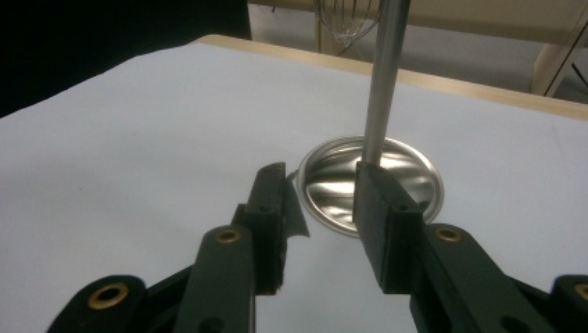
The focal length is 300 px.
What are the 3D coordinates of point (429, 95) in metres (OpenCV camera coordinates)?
(0.193, -0.102, 0.428)

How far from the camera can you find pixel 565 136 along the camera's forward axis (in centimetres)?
34.9

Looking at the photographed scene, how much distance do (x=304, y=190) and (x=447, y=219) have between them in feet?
0.446

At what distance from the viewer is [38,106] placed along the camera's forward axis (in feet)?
1.520

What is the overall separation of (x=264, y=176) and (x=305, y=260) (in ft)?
0.579

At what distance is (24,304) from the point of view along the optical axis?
0.241 m

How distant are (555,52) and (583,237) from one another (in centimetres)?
158.3

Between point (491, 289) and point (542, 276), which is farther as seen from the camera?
point (542, 276)

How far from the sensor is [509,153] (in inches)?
13.18

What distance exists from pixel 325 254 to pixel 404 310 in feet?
0.238

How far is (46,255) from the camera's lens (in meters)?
0.271

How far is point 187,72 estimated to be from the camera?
51.9 centimetres

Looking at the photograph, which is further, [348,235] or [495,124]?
[495,124]

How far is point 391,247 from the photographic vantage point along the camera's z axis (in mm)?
74

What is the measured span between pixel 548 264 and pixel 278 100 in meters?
0.351

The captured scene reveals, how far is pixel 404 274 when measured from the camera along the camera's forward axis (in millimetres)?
76

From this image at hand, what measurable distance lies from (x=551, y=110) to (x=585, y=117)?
37 millimetres

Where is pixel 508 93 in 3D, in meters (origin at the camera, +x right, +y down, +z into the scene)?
(0.327, -0.111, 0.456)

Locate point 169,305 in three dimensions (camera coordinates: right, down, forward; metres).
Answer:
(-0.026, 0.030, 0.063)

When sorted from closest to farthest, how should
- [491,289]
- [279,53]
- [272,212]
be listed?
[491,289] < [272,212] < [279,53]

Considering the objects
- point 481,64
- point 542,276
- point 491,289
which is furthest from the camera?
point 481,64

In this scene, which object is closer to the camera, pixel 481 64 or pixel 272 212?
pixel 272 212

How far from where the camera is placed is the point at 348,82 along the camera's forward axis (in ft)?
1.536
